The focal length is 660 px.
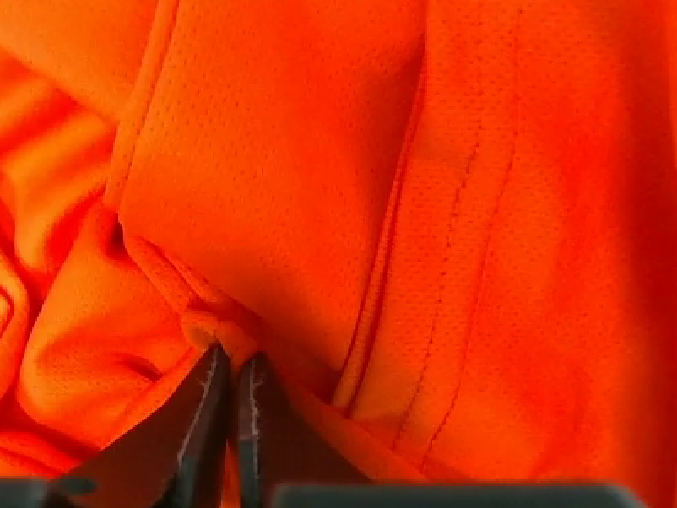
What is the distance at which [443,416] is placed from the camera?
0.134 m

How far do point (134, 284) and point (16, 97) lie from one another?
49mm

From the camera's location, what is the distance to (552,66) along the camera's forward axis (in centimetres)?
12.0

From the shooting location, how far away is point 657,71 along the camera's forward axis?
117 millimetres

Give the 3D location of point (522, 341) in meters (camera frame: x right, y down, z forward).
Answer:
(0.035, 0.017, 0.132)

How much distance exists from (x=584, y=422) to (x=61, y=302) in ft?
0.368

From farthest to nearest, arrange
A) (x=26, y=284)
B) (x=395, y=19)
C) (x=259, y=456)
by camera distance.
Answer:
(x=26, y=284) → (x=395, y=19) → (x=259, y=456)

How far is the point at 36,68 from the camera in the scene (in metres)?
0.132

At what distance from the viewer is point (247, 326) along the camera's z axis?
13.9 centimetres

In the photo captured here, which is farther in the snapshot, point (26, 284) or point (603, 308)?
point (26, 284)

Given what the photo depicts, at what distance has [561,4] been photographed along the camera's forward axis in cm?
11.8

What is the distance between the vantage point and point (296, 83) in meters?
0.124

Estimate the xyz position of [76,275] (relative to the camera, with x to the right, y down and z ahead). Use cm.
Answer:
(-5.8, 0.5, 14.0)

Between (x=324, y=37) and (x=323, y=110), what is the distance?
1.3 centimetres

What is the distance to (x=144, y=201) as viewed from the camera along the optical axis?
0.127m

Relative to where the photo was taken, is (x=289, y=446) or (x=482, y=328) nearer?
(x=289, y=446)

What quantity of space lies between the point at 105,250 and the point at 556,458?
0.103 meters

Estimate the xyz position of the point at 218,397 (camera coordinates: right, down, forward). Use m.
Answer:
(-0.021, 0.025, 0.115)

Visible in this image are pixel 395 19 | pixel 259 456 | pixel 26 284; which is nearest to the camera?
pixel 259 456

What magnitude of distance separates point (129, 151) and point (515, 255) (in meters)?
0.075

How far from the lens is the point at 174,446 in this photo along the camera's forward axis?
0.087 meters

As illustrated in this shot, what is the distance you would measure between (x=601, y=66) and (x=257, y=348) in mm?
83

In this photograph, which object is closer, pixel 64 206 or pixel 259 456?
pixel 259 456
